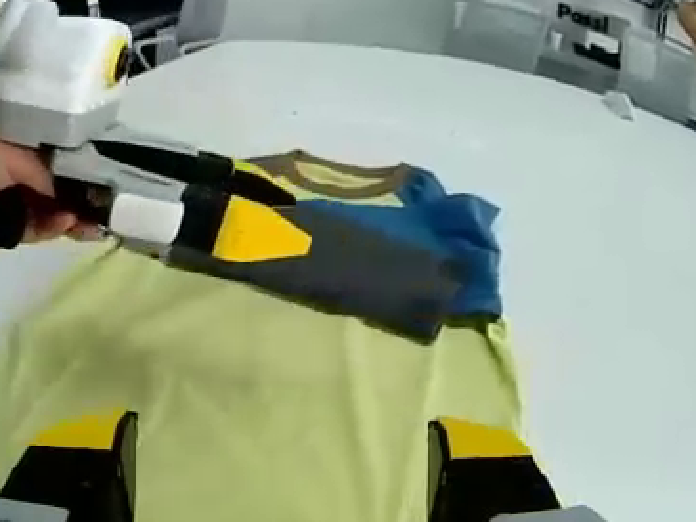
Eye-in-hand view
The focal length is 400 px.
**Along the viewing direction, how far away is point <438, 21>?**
The z-distance from the camera to point <438, 21> is 90.1in.

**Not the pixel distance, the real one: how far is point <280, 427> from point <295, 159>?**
Point <280, 427> and point <295, 159> are 12.2in apart.

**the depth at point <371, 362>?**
The range from the camera to point <371, 362> is 9.8in.

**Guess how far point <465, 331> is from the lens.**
Measured from the camera, point <465, 331> is 10.7in away.

